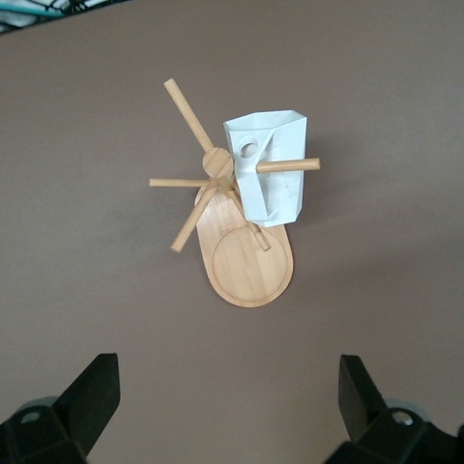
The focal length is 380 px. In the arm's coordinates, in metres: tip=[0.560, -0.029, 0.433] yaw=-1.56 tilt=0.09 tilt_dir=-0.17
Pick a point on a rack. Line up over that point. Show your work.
Rack: pixel (249, 266)
Spot straight below the gripper: (242, 274)
Gap right in the picture ≈ 0.011 m
Gap up in the picture ≈ 0.013 m
Picture right, in the arm's axes = (cos(yaw), sin(yaw)) = (cos(-1.56), sin(-1.56)) = (0.011, -1.000)
Picture up, in the arm's axes = (-sin(yaw), cos(yaw)) = (1.000, 0.011)
Move = gap right * picture right + gap up * picture up = 0.011 * (0.011, -1.000) + 0.013 * (1.000, 0.011) = (0.013, -0.011) m
New position = tip + move = (0.560, -0.029) + (0.013, -0.011) = (0.573, -0.040) m
Length of the move = sqrt(0.013^2 + (-0.011)^2) = 0.017 m
Already lined up (within 0.02 m)? 0.017 < 0.02, so yes
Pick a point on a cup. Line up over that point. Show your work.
Cup: pixel (274, 178)
Spot straight below the gripper: (242, 274)
Gap right in the picture ≈ 0.035 m
Gap up in the picture ≈ 0.116 m
Picture right, in the arm's axes = (cos(yaw), sin(yaw)) = (cos(-1.56), sin(-1.56)) = (0.011, -1.000)
Picture up, in the arm's axes = (-sin(yaw), cos(yaw)) = (1.000, 0.011)
Move = gap right * picture right + gap up * picture up = 0.035 * (0.011, -1.000) + 0.116 * (1.000, 0.011) = (0.116, -0.034) m
New position = tip + move = (0.560, -0.029) + (0.116, -0.034) = (0.676, -0.063) m
Length of the move = sqrt(0.116^2 + (-0.034)^2) = 0.121 m
Already lined up (within 0.02 m)? 0.121 >= 0.02, so no
